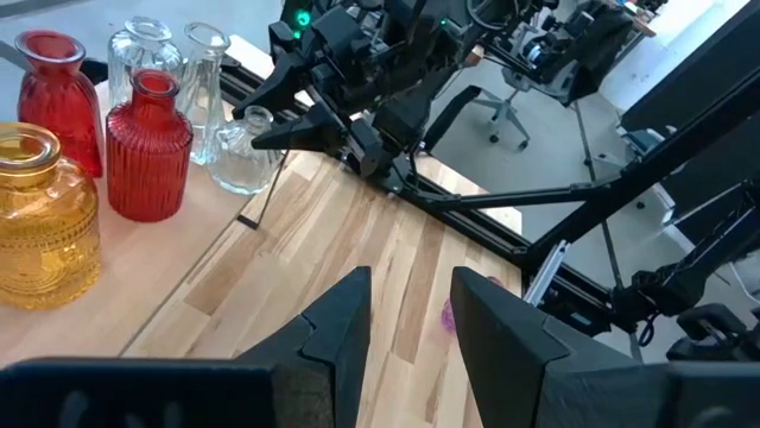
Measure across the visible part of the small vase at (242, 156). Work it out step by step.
Actual size ≈ 9.1 cm
Opposite edges: (227, 188), (266, 109)
Apparent size = √((266 − 227)² + (188 − 109)²) = 88 px
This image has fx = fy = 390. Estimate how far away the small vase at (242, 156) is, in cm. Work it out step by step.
Distance from the camera = focal length × actual size / apparent size = 390 × 9.1 / 88 = 40.3 cm
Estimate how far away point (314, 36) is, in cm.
36.7
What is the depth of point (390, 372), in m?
0.513
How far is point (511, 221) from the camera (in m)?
0.868
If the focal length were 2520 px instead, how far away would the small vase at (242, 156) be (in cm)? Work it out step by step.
Distance from the camera = focal length × actual size / apparent size = 2520 × 9.1 / 88 = 260.6 cm
